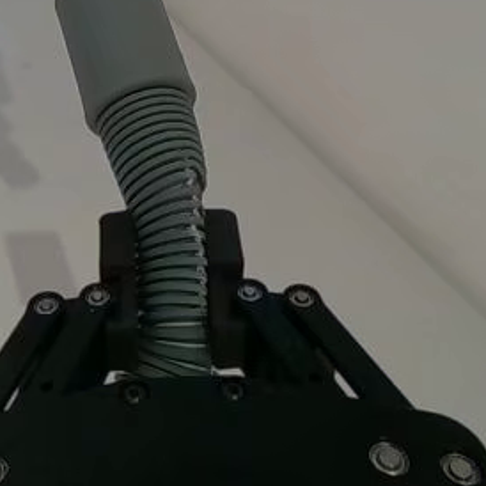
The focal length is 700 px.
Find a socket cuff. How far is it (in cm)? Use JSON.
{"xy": [123, 38], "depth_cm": 17.8}
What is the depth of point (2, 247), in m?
0.37
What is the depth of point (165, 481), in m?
0.10
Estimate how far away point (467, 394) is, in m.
0.39
